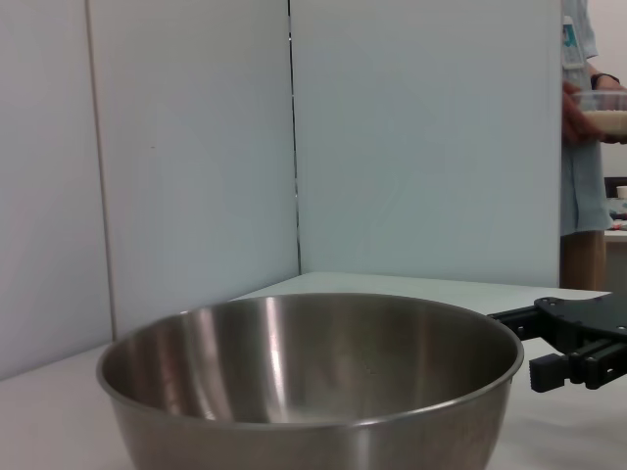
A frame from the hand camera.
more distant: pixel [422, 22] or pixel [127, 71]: Pixel [422, 22].
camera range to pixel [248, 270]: 34 inches.
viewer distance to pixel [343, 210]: 37 inches.
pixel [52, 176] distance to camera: 23 inches.
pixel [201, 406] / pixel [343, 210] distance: 24 inches.
